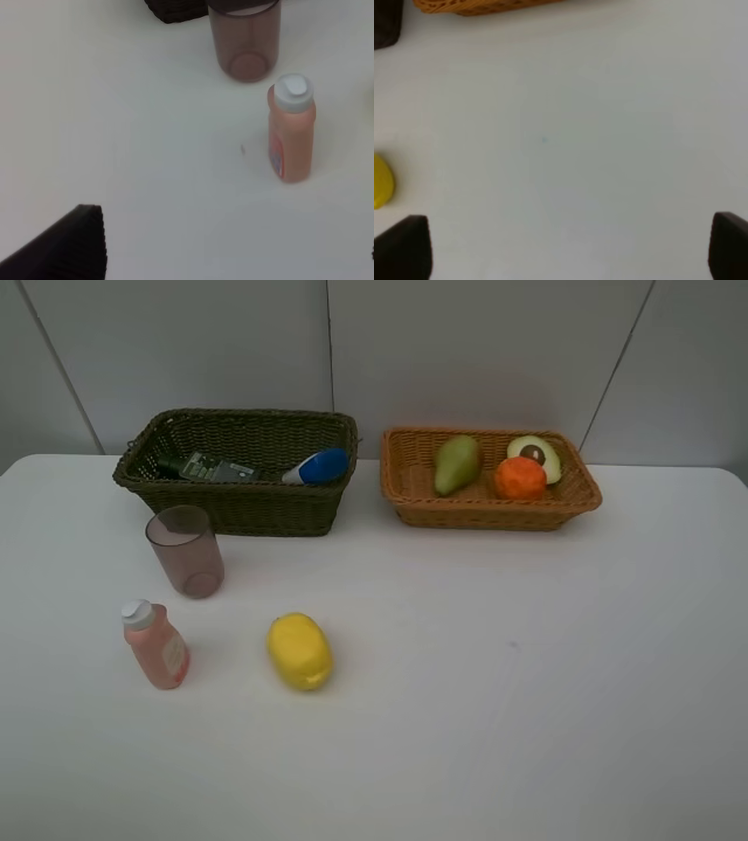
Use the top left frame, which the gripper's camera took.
Input: What's the distance from the claw tips to the pink cup @ (243, 22)? In millimetres, please.
Output: Approx. 230 mm.
Input: To center the gripper on the pink bottle @ (291, 128), go left or right?
Output: Right.
Input: How much approach distance remains between the fingertips and the pink bottle @ (291, 128)? In millimetres, please.
Output: Approx. 137 mm.
